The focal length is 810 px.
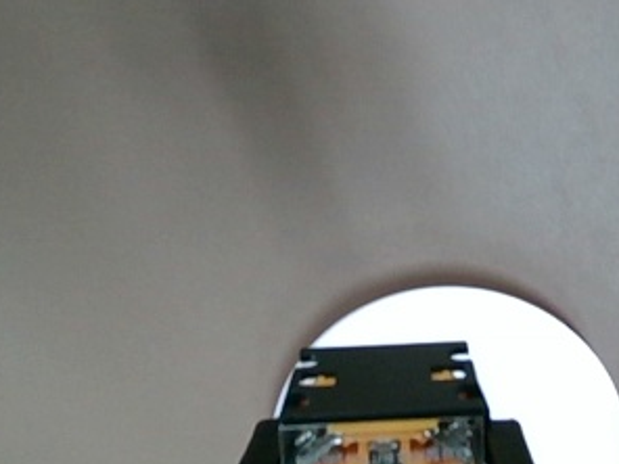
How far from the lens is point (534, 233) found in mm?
400

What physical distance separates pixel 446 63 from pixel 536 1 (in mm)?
53

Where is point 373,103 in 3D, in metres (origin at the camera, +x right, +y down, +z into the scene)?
(0.032, -0.063, 0.396)

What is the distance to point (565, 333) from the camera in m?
0.396

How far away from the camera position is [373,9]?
15.14 inches

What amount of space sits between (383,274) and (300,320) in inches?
1.96

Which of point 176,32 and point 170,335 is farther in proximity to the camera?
point 170,335

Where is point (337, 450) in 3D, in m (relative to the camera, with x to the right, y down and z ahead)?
(0.005, 0.036, 0.137)

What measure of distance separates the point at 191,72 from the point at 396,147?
0.350ft

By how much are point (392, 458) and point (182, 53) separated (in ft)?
1.002

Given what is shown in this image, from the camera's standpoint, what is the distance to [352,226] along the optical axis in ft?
1.354

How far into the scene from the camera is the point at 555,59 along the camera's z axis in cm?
37.7

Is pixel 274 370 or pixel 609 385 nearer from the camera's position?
pixel 609 385

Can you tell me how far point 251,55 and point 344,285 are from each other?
0.124m

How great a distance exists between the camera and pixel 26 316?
0.450 m

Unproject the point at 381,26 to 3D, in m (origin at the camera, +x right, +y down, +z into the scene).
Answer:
(0.035, -0.100, 0.386)

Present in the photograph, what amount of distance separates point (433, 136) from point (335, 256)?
79 millimetres

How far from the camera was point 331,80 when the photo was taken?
39.6cm

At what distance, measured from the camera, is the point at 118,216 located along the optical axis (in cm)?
42.9

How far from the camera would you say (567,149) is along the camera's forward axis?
387mm

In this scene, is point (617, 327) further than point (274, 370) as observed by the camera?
No
